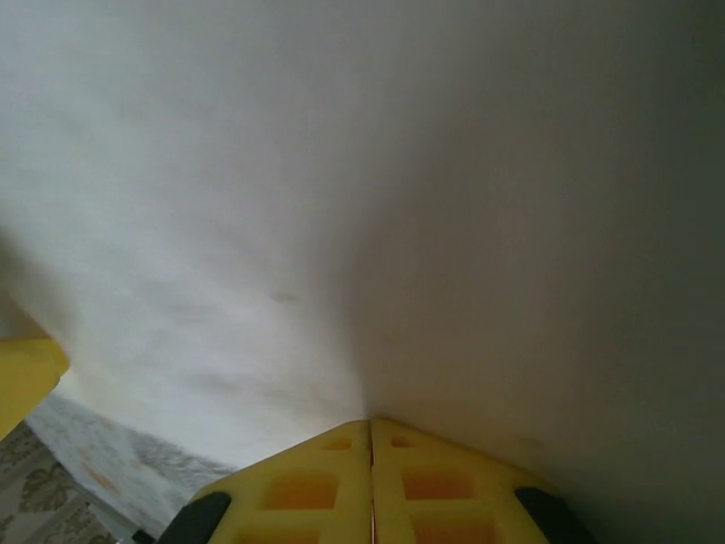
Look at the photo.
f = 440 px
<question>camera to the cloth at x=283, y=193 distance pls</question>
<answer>7.8 cm</answer>
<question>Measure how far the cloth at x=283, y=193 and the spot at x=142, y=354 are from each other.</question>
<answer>10.4 cm</answer>
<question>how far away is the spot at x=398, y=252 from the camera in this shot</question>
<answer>7.2 cm</answer>
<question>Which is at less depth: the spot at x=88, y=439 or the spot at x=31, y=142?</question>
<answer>The spot at x=31, y=142</answer>
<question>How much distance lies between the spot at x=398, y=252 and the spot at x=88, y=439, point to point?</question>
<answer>37.3 cm</answer>
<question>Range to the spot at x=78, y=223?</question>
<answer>12.3 cm</answer>
